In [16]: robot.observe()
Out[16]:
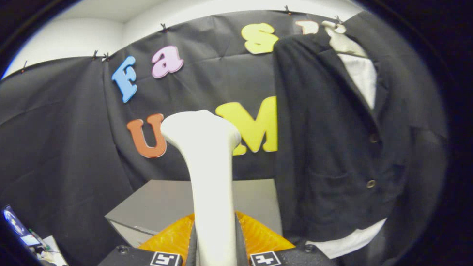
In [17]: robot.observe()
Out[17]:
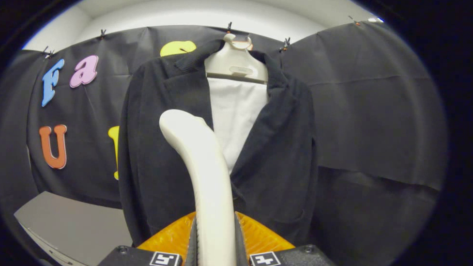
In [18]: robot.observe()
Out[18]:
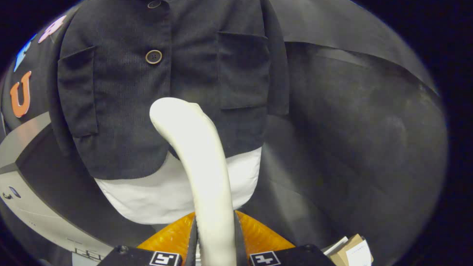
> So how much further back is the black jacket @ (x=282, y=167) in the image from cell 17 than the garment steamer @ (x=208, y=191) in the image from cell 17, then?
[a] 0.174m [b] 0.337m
a
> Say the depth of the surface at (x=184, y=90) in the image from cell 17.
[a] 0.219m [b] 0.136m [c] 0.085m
a
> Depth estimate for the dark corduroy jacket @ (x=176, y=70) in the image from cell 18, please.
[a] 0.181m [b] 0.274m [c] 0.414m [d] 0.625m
a
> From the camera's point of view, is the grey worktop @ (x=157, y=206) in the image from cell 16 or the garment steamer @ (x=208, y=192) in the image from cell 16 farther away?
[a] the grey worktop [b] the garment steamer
a
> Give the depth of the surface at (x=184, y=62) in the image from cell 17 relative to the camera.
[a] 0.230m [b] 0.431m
a
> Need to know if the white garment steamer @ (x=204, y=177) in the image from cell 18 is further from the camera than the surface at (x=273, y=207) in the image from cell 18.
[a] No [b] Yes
a
